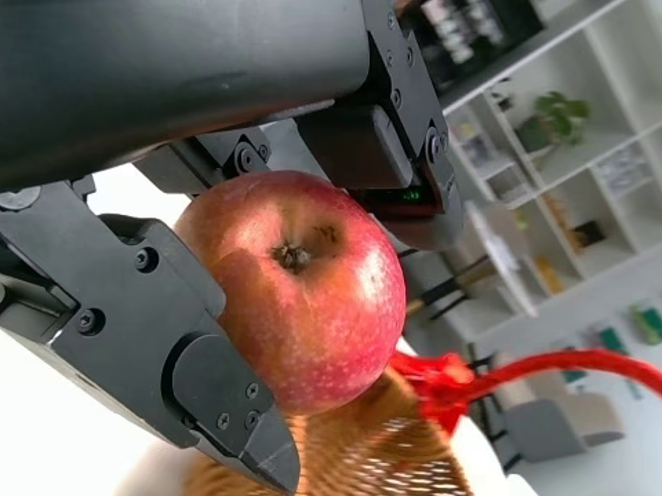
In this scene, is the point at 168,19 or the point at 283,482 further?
the point at 283,482

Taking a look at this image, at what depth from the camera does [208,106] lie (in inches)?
2.86

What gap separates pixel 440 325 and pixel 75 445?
342.9 cm

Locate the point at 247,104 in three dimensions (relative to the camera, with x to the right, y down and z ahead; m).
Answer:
(-0.012, -0.020, 0.078)

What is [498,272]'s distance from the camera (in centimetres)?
300.9

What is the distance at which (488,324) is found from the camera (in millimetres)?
3665

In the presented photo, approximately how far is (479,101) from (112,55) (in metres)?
3.706

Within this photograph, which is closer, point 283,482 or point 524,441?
point 283,482

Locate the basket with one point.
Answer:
(342, 495)

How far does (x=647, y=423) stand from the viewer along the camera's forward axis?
105.48 inches

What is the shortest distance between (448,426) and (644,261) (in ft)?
12.201

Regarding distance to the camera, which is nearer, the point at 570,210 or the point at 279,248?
the point at 279,248

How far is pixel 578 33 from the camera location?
324.5 cm

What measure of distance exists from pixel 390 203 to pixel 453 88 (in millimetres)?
3639

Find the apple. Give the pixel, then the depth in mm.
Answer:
(301, 288), 133 mm

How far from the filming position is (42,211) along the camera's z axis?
7.9 centimetres

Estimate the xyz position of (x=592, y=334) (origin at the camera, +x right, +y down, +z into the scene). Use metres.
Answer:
(1.621, 0.536, 3.311)

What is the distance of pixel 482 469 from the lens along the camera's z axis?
603 millimetres

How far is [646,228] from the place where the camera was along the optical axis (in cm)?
357.0
